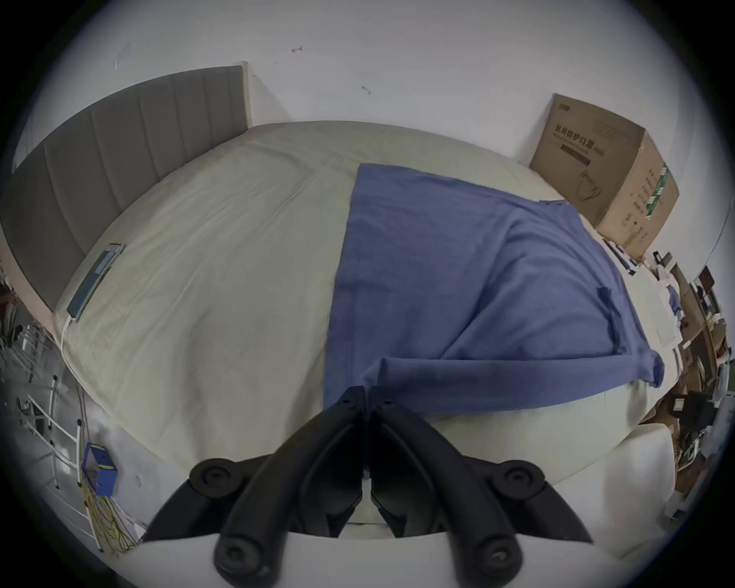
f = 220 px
What is the true 3D distance from the spot at pixel (328, 314) to the spot at pixel (232, 283)? In mm, please. Roughly is fine. Answer in a sentence.
The direct distance between the spot at pixel (328, 314) and the spot at pixel (232, 283) works out to 105 millimetres.
Which object, the spot at pixel (384, 340) or the spot at pixel (235, 246), has more distance to the camera? Answer in a sentence.
In this photo, of the spot at pixel (384, 340) and the spot at pixel (235, 246), the more distant one is the spot at pixel (235, 246).
Can you tell how far the spot at pixel (516, 433) is from the camera? In mm, please. Roughly is fine. Answer in a sentence.
The distance from the camera to the spot at pixel (516, 433) is 127 millimetres.
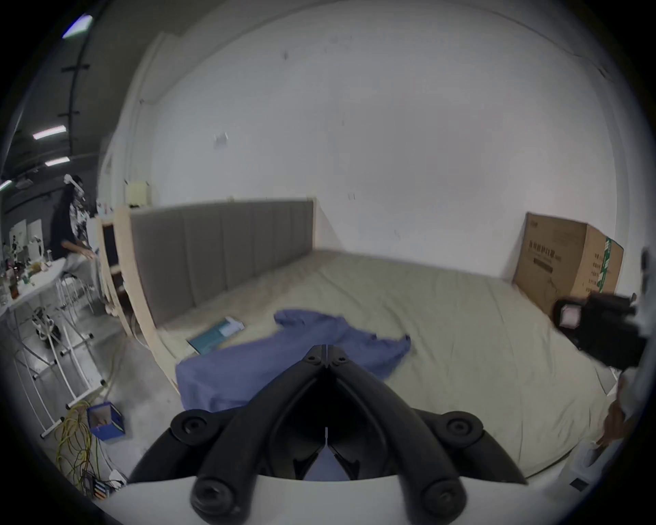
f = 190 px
What is the true 3D distance from the spot at pixel (326, 116) to the spot at pixel (442, 184)? In mm, please. Roughly is fine. Answer in a sentence.
The direct distance between the spot at pixel (326, 116) and the spot at pixel (442, 184) works out to 928 millimetres.
Which object, the spot at pixel (267, 152) or the spot at pixel (432, 237), has more distance to the camera? Answer in a sentence.
In this photo, of the spot at pixel (267, 152) and the spot at pixel (432, 237), the more distant one is the spot at pixel (267, 152).
Can you tell how far the spot at pixel (326, 116) is from the camera? In mm, please. Roughly is fine. Answer in a sentence.
The distance from the camera to the spot at pixel (326, 116) is 1145 millimetres.
